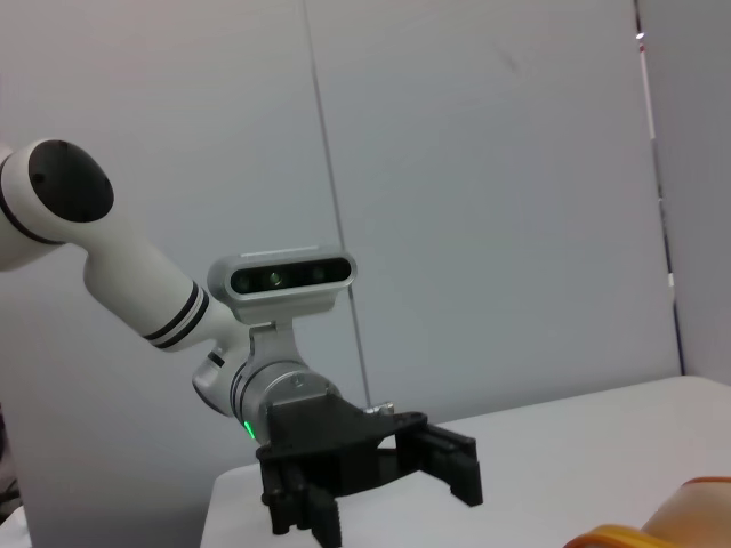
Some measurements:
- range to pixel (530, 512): 58.0 centimeters.
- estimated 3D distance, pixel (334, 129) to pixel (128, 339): 34.1 centimeters.
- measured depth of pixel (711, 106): 78.3 centimeters.
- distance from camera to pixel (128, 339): 79.2 centimeters.
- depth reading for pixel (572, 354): 88.7 centimeters.
